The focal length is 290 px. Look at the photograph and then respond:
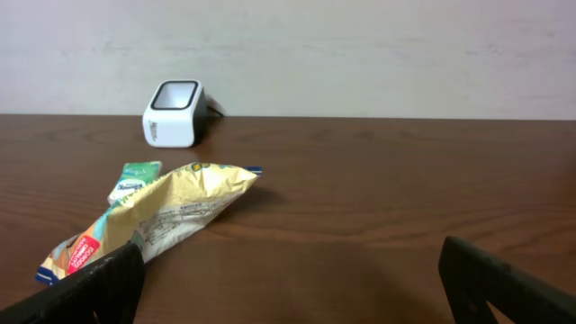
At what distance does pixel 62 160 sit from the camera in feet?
1.591

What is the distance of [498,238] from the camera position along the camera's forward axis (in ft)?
1.028

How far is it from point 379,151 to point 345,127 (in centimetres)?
10.5

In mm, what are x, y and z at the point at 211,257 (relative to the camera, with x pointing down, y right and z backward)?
(101, -77, -304)

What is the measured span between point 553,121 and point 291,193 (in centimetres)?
54.8

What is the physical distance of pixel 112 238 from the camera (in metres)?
0.243

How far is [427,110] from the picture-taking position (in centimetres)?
58.6

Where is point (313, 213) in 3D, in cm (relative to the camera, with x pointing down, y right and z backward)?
(6.4, 3.4, -35.6)

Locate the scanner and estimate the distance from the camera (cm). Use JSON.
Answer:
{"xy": [174, 113], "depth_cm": 48.1}

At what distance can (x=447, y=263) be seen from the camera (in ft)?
0.298

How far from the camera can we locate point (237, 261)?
0.299 m

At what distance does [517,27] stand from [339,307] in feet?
1.847

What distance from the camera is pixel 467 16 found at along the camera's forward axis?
49.9cm

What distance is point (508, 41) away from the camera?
0.513m

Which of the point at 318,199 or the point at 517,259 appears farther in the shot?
the point at 318,199

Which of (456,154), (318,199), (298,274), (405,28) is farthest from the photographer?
(405,28)

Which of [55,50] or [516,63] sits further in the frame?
[55,50]

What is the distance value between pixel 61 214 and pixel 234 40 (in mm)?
394
